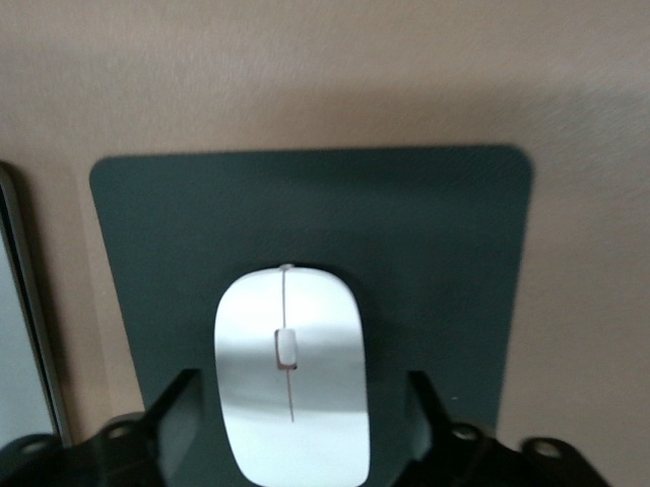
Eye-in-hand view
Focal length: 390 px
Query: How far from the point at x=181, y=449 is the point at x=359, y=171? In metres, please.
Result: 0.114 m
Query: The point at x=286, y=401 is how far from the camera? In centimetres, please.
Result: 15.2 cm
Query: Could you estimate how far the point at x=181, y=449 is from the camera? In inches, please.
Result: 5.2 in
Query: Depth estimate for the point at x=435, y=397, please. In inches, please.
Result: 5.2 in
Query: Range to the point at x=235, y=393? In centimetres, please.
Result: 15.2 cm
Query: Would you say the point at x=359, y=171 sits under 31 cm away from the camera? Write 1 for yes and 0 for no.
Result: 1
